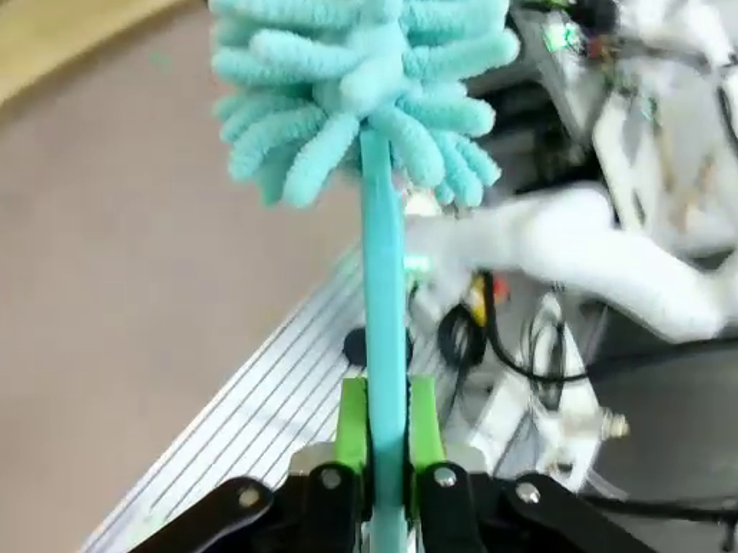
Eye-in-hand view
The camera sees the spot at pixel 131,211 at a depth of 54 centimetres.
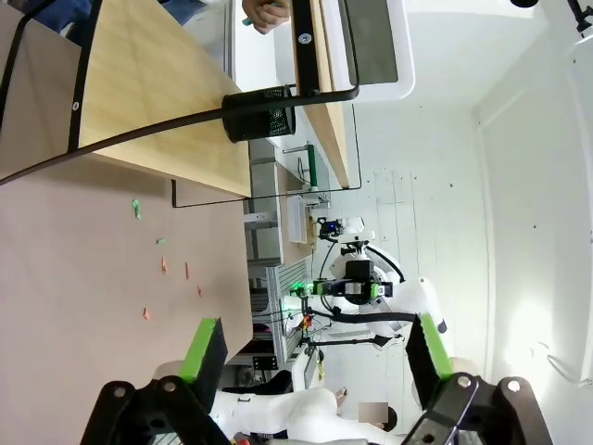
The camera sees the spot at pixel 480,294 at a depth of 317 centimetres.
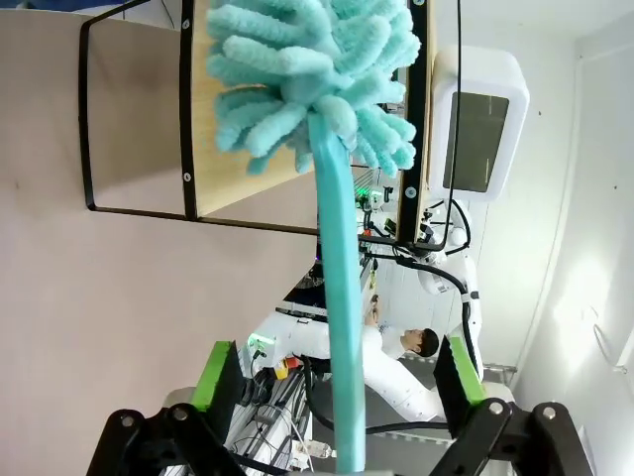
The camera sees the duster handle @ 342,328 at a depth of 12 centimetres.
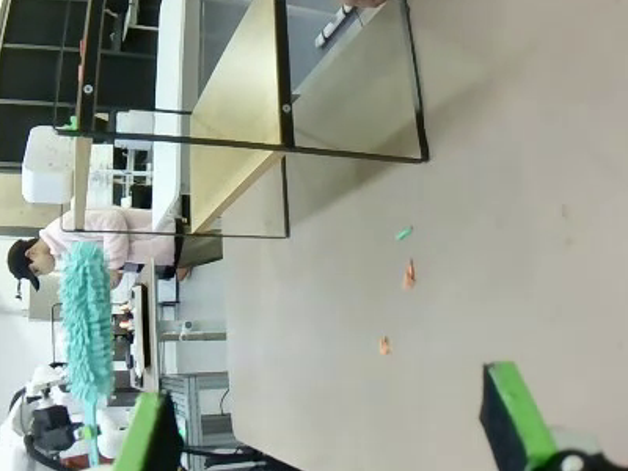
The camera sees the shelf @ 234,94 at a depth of 64 centimetres.
